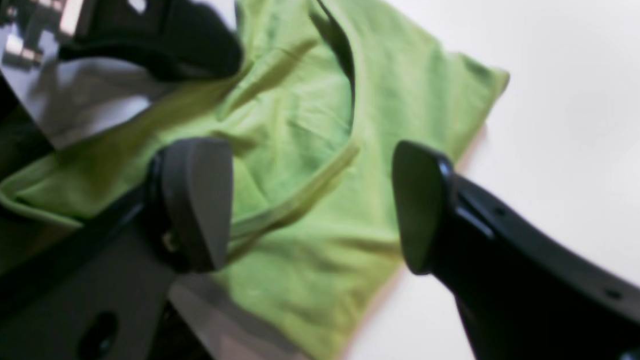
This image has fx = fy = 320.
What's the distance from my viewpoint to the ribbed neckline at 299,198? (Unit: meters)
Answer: 0.192
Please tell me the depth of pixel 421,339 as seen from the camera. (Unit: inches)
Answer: 7.7
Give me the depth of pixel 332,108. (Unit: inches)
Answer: 9.0
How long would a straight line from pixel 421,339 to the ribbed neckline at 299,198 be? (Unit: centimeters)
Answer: 11.6
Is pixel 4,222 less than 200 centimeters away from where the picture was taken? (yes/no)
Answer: Yes
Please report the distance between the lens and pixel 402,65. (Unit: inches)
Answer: 9.3
